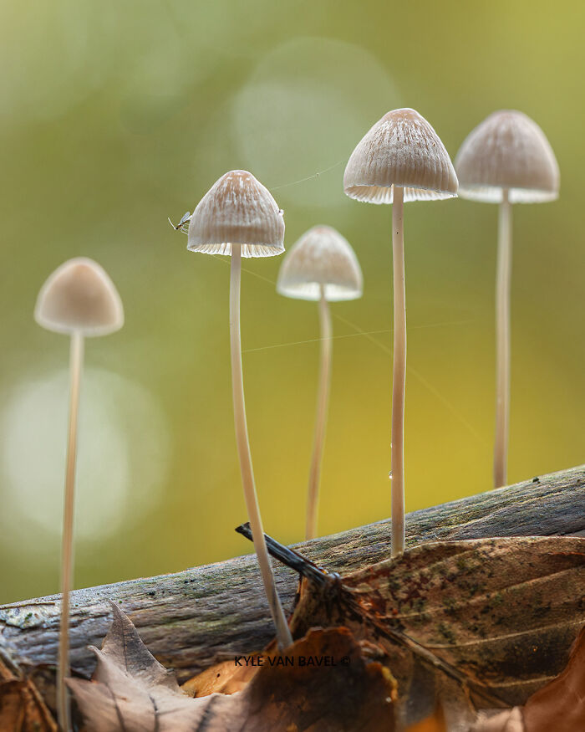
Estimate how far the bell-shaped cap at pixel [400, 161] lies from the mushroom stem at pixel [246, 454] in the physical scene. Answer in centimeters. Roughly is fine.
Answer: 5
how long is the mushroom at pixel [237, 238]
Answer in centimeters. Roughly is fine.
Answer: 8
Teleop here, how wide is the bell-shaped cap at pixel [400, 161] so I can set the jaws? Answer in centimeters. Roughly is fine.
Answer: 2
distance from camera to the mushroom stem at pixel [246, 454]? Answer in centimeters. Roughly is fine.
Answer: 14
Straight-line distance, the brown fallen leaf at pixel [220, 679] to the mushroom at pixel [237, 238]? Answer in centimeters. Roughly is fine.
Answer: 7
